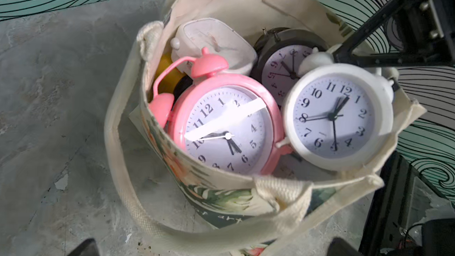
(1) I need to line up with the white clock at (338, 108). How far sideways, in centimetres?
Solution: right: 11.8 cm
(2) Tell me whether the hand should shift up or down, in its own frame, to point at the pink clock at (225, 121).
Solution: down
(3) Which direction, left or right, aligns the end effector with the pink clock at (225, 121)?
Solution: right
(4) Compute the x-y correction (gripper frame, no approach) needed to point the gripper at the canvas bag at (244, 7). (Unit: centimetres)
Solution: right: 4.2 cm and up: 6.1 cm
